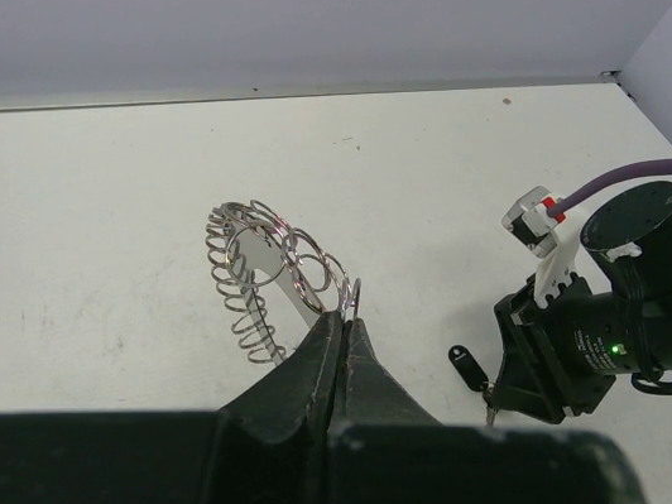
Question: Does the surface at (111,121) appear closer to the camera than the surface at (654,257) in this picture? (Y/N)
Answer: N

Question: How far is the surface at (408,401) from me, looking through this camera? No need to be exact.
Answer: 83 millimeters

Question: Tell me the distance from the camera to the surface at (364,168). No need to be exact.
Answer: 578 millimeters

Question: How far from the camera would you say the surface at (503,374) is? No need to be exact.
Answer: 373 millimeters

